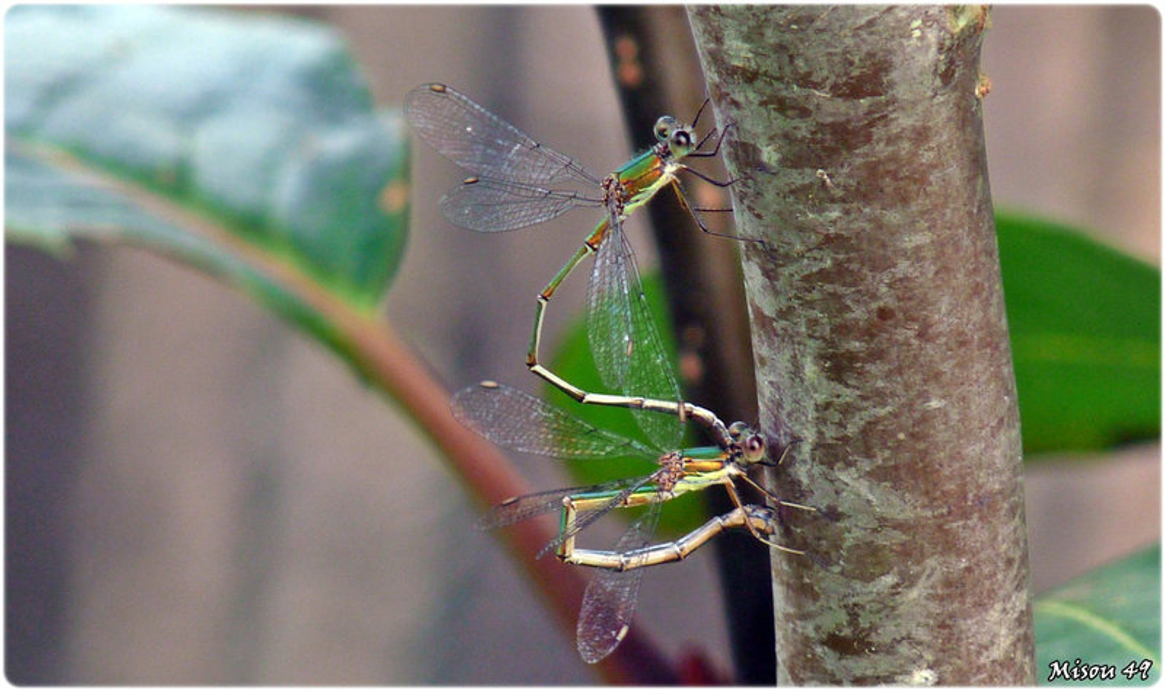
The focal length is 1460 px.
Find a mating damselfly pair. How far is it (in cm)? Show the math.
Position in the image: (615, 352)
Edges: (454, 89), (620, 640)
Size in pixels = sqrt((620 - 454)^2 + (640 - 89)^2) = 575 px
Actual size ≈ 5.6 cm
Depth = focal length * actual size / size in pixels = 1460 * 5.6 / 575 = 14.2 cm
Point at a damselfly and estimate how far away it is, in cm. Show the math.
Position in the image: (540, 198)
Edges: (443, 85), (679, 438)
Size in pixels = sqrt((679 - 443)^2 + (438 - 85)^2) = 425 px
Actual size ≈ 4.4 cm
Depth = focal length * actual size / size in pixels = 1460 * 4.4 / 425 = 15.1 cm
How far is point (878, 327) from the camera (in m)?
0.097
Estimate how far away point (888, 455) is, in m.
0.100
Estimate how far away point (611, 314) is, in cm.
13.9
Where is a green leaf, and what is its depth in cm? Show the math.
Position in the image: (620, 419)
Edges: (585, 317), (660, 529)
Size in pixels = sqrt((660 - 585)^2 + (529 - 317)^2) = 225 px
Actual size ≈ 2.8 cm
Depth = focal length * actual size / size in pixels = 1460 * 2.8 / 225 = 18.2 cm
